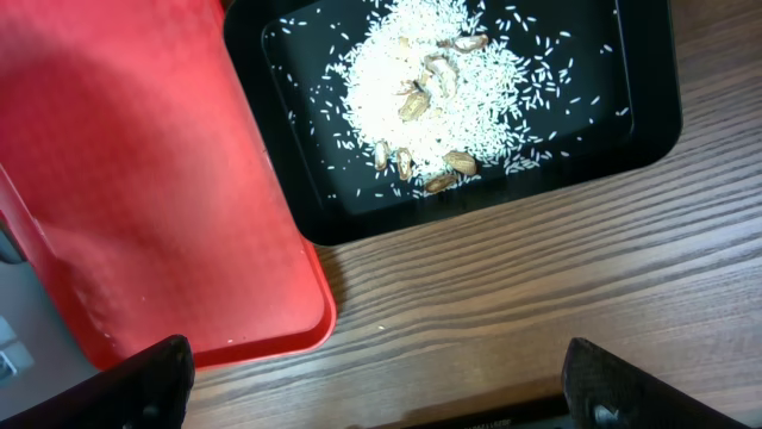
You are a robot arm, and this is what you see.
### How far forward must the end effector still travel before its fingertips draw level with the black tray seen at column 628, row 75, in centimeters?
Looks like 21.2 cm.

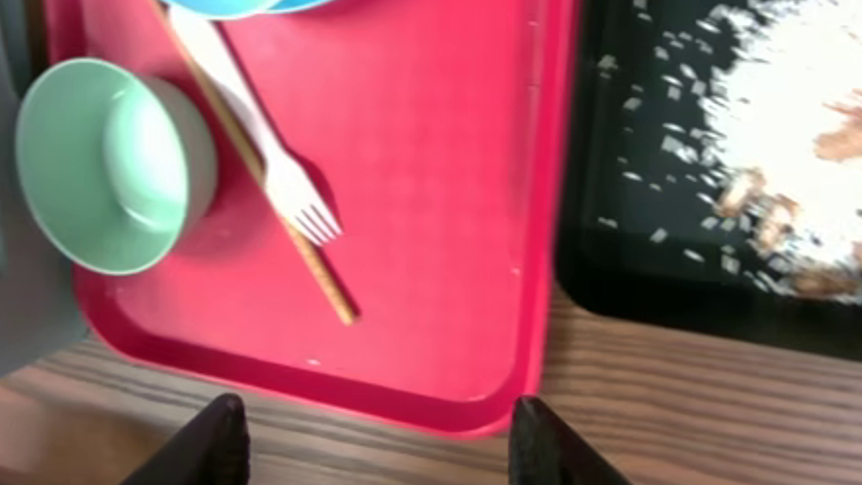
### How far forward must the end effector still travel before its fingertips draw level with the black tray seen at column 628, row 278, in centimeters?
Looks like 18.4 cm.

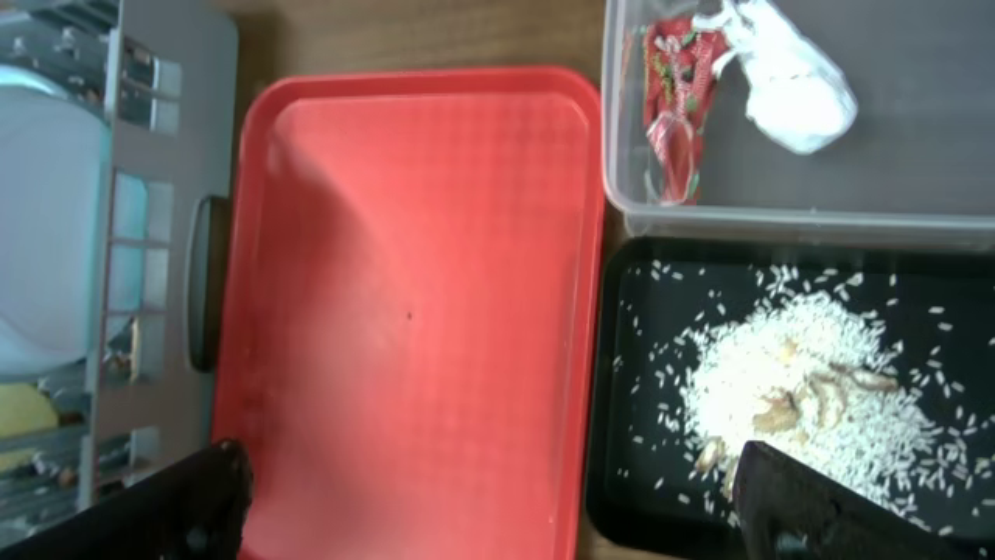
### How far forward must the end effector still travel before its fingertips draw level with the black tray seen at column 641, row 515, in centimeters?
Looks like 16.3 cm.

